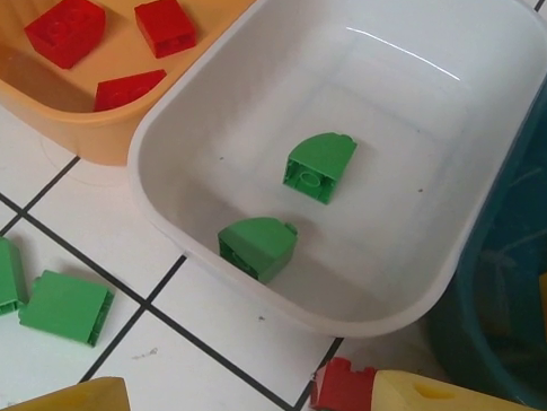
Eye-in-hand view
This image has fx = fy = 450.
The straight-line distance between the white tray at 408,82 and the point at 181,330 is 9in.
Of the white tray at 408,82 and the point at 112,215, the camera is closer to the point at 112,215.
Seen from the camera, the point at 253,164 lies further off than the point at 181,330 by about 2in.
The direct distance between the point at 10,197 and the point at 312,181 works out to 7in.
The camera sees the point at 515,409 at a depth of 3in.
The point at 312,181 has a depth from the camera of 11in.
